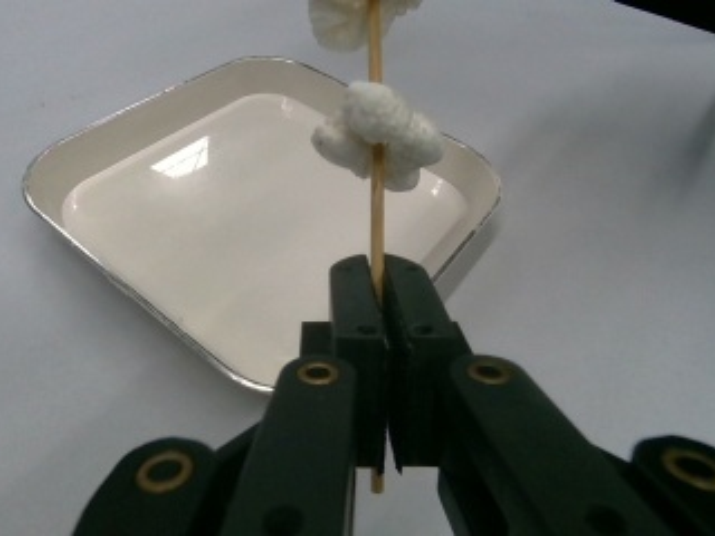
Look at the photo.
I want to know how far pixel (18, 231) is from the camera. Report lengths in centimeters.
Looks like 17.6cm.

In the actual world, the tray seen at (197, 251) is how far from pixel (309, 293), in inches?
Around 1.8in, point to point.

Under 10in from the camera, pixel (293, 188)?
yes

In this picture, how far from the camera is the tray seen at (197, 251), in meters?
About 0.182m from the camera.

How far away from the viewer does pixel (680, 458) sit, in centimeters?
That's 6.0cm.

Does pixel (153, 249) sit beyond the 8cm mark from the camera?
yes

